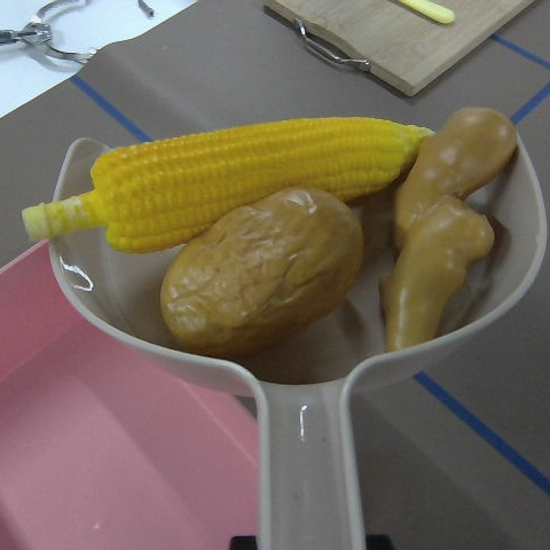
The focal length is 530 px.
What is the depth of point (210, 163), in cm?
19.9
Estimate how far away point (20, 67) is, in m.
0.82
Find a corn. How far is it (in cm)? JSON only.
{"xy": [160, 191], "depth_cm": 19.3}
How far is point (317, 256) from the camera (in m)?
0.18
